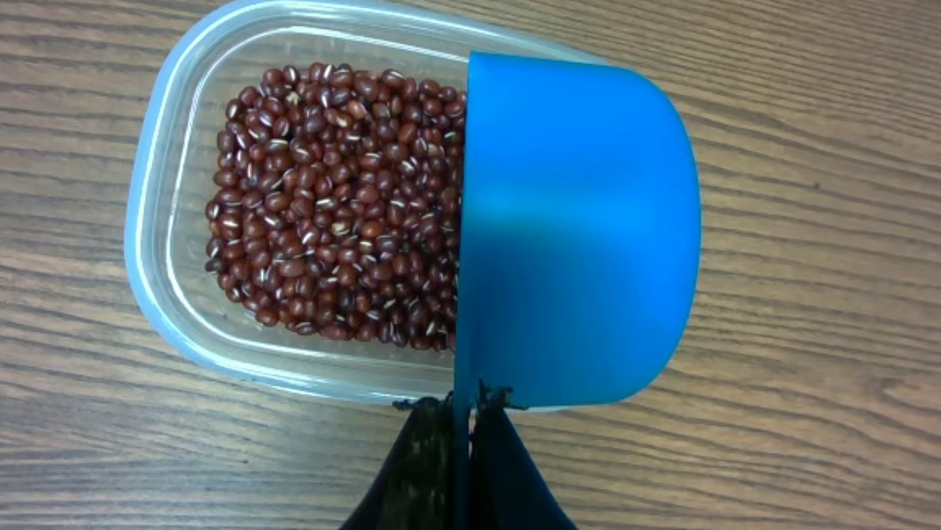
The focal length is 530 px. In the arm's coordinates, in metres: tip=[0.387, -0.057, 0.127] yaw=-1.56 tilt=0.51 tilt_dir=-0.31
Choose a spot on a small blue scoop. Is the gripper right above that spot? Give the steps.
Small blue scoop: at (584, 324)
Going straight down, the gripper lands at: (428, 348)
Gap right in the picture ≈ 0.020 m
Gap up in the picture ≈ 0.019 m
Picture right, in the arm's axes = (cos(yaw), sin(yaw)) = (cos(-1.56), sin(-1.56)) = (0.011, -1.000)
Picture up, in the arm's axes = (-sin(yaw), cos(yaw)) = (1.000, 0.011)
Move = gap right · picture right + gap up · picture up = 0.020 · (0.011, -1.000) + 0.019 · (1.000, 0.011) = (0.019, -0.020) m
New position = tip + move = (0.387, -0.057) + (0.019, -0.020) = (0.406, -0.077) m
Distance to move = √(0.019² + (-0.020)²) = 0.028 m
Lined up (within 0.02 m)? 0.028 ≥ 0.02, so no
